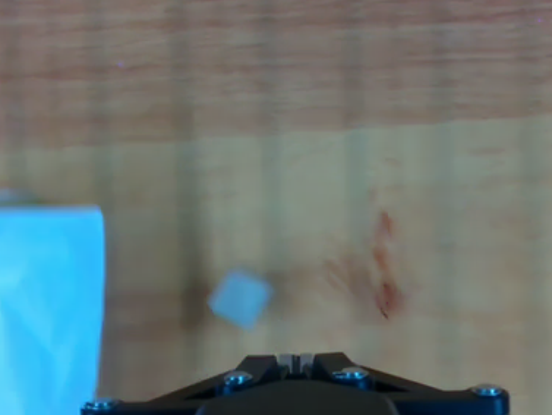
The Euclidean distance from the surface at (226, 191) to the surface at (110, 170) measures 6 cm.
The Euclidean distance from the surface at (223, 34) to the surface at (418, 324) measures 16 cm.
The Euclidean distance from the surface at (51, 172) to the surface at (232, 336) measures 12 cm.
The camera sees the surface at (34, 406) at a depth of 28 cm.
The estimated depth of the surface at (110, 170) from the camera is 32 cm.
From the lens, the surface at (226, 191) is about 31 cm away.
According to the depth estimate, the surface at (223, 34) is 31 cm from the camera.
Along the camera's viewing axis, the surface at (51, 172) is 32 cm out.
